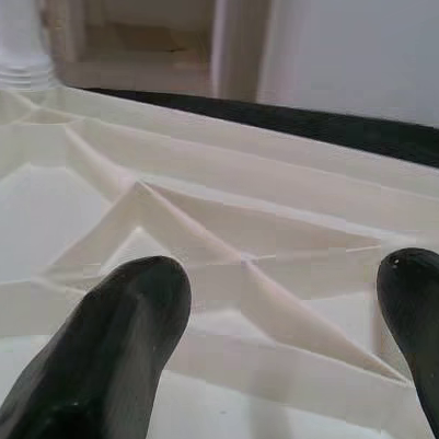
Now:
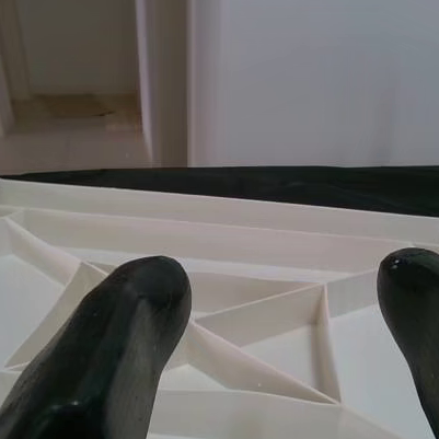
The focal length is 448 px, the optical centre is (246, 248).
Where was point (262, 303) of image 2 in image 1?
[328, 254]
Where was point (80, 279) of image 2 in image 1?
[131, 199]
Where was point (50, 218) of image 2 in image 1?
[109, 132]
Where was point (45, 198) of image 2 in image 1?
[106, 112]
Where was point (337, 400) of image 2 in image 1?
[406, 376]
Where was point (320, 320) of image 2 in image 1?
hidden
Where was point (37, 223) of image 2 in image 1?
[95, 136]
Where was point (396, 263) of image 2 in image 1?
on the gripper
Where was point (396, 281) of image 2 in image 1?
on the gripper
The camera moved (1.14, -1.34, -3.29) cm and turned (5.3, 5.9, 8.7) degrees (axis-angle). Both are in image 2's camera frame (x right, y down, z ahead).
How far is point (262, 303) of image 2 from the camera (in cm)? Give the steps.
Match in image 1: (328, 254)
Lens distortion: small
Corrected for the turn = (328, 254) rotated by (-5.3, -5.9, -8.7) degrees = (285, 286)
Shift in x = 285 - 262 = 23 px
Pixels from centre = 285 - 246 = 39 px
Depth = (focal length × move right - pixels from centre × move ahead) / shift = (448 × 1.14 - 39 × (-3.29)) / 23 = (510.72 - (-128.31)) / 23 = 639.03 / 23 = 27.8 cm
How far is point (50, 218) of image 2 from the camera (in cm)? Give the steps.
Match in image 1: (109, 132)
Lens distortion: small
Corrected for the turn = (109, 132) rotated by (-5.3, -5.9, -8.7) degrees = (46, 197)
Shift in y = 197 - 218 = -21 px
Pixels from centre = 197 - 248 = -51 px
Depth = (focal length × move down - pixels from centre × move ahead) / shift = (448 × (-1.34) - (-51) × (-3.29)) / (-21) = (-600.32 - 167.79) / (-21) = -768.11 / (-21) = 36.6 cm
